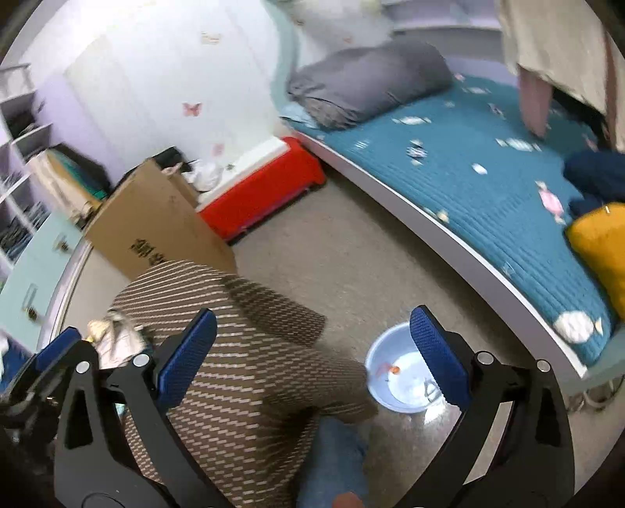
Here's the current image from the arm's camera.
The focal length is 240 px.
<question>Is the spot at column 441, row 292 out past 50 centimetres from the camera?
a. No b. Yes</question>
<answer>b. Yes</answer>
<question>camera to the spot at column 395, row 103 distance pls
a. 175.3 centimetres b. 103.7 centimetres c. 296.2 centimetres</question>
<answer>b. 103.7 centimetres</answer>
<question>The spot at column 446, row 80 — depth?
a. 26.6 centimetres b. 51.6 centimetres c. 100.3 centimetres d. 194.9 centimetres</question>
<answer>c. 100.3 centimetres</answer>
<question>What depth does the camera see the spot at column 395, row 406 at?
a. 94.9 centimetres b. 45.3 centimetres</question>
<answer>b. 45.3 centimetres</answer>
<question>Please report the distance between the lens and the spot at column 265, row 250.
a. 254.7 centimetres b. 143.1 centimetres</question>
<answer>b. 143.1 centimetres</answer>
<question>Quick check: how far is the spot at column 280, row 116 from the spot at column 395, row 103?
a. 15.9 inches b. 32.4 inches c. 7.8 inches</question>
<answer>b. 32.4 inches</answer>
